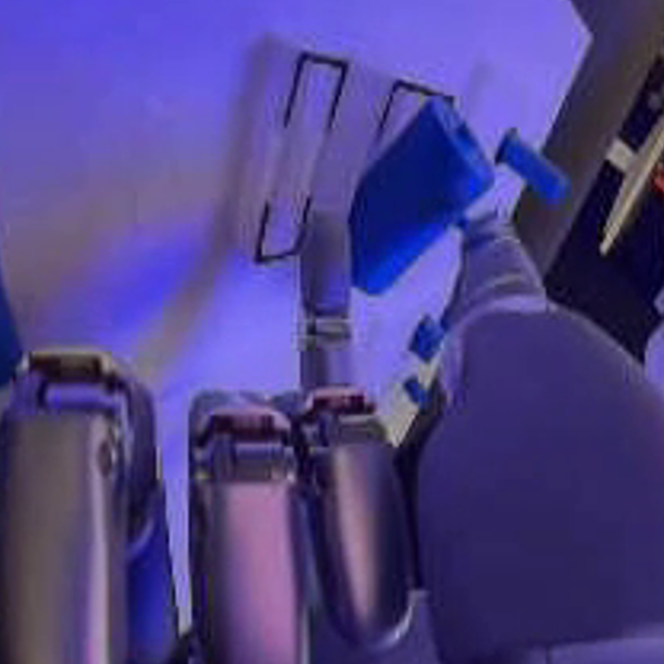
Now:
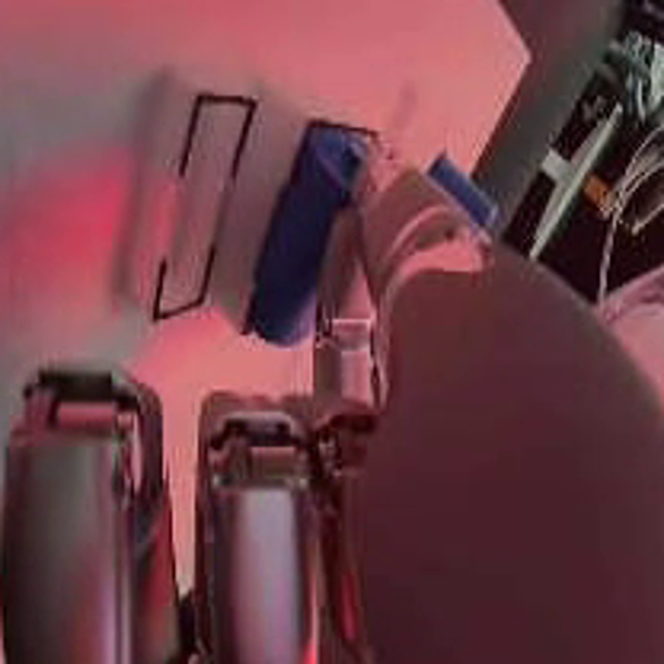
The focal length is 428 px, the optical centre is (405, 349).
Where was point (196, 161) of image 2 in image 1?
[297, 114]
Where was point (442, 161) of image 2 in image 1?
[512, 136]
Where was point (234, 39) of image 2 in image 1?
[328, 10]
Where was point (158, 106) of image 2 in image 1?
[265, 61]
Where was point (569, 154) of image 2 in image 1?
[637, 144]
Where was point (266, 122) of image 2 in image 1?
[358, 83]
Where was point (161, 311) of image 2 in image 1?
[262, 255]
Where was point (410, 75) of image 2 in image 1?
[479, 49]
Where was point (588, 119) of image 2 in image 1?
[655, 106]
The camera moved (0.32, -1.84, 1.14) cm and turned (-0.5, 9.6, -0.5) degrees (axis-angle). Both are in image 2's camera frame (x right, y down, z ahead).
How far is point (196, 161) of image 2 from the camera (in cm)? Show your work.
In image 1: (297, 114)
Lens distortion: too large to triangulate
Estimated depth ~ 9.3 cm
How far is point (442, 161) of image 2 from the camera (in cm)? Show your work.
In image 1: (512, 136)
Lens distortion: too large to triangulate
Estimated depth ~ 22.7 cm
